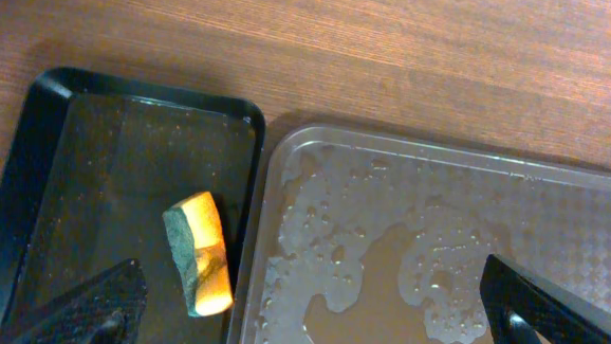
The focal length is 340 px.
Forward gap along the gripper's axis between gripper tips and the small black tray seen at (41, 164)? Answer in a sentence.

The approach-axis offset between the TCP and the small black tray seen at (41, 164) is 7.1 inches.

How far left/right must the TCP travel to sit in line with the small black tray seen at (41, 164)? Answer in a sentence.

The side-to-side move that centers the gripper on the small black tray seen at (41, 164) is 9.0 inches left.

